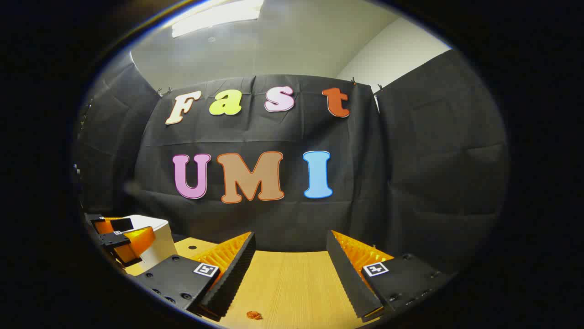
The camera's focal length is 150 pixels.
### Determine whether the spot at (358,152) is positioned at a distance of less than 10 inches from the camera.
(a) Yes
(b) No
b

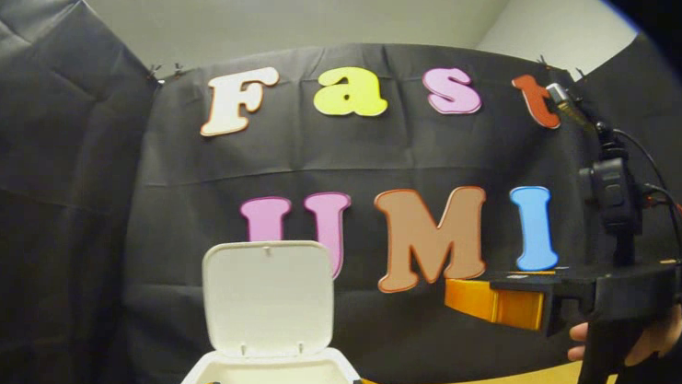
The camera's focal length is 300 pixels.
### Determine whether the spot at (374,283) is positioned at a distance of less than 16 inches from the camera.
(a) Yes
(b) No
b

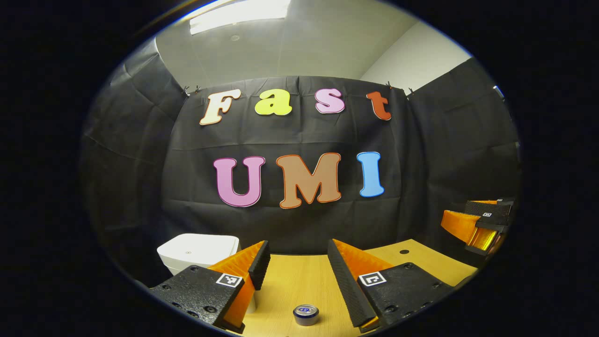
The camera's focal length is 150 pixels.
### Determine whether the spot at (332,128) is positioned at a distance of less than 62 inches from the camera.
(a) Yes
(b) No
a

